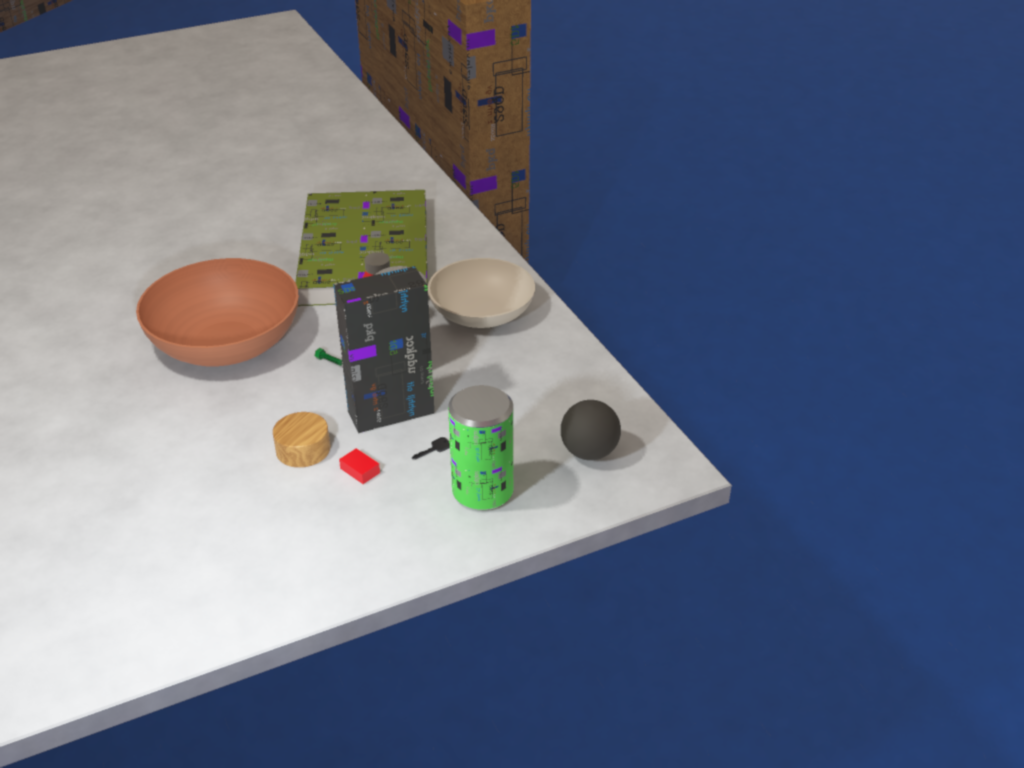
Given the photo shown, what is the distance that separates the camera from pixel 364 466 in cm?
127.0

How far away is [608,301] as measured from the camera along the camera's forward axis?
10.557 ft

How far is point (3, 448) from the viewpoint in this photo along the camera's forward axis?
1316 millimetres

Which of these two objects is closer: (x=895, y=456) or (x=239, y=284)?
(x=239, y=284)

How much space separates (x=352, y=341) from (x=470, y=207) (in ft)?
1.766

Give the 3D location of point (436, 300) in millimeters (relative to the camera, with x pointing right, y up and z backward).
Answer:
(-97, 107, -1510)

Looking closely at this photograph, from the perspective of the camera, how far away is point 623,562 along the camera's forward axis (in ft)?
8.065

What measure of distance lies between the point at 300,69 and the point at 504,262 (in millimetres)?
803

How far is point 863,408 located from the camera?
285.5 cm

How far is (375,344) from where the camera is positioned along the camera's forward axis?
4.170 feet

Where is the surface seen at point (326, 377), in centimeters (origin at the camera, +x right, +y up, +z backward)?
(-22.3, 0.8, -141.7)

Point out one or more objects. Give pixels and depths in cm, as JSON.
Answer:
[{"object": "box", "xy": [385, 348], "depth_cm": 127.9}, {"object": "key", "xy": [436, 446], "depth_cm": 131.3}]

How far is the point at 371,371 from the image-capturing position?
1.290 m

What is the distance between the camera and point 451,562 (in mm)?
1180

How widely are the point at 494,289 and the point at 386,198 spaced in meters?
0.261

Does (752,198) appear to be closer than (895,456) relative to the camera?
No

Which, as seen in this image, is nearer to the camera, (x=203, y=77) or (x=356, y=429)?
(x=356, y=429)

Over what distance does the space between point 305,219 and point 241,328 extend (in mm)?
237
